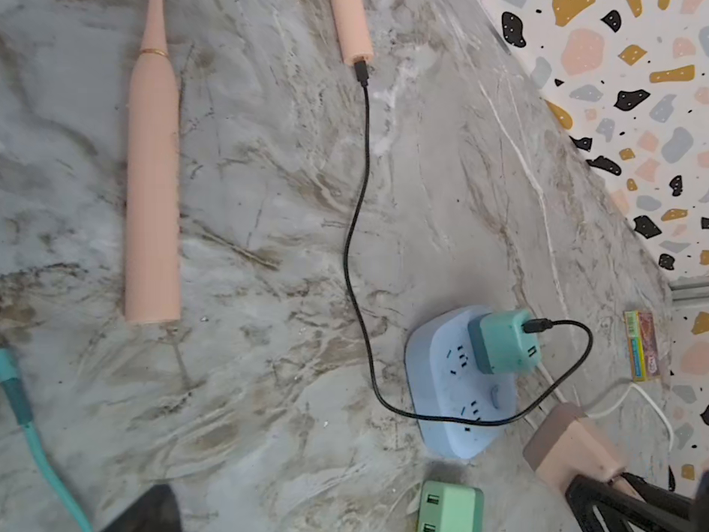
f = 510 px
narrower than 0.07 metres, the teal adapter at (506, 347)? Yep
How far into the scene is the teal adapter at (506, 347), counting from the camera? 0.381 metres
